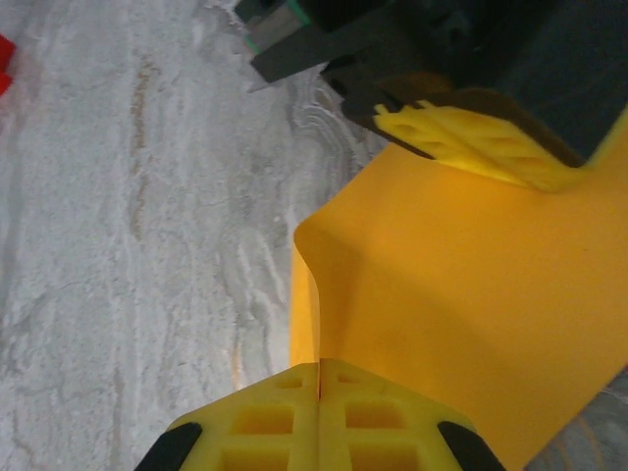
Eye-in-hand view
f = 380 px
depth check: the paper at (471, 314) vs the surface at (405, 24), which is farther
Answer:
paper at (471, 314)
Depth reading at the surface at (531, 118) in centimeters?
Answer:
7.1
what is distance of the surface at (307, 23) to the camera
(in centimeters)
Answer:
8.0
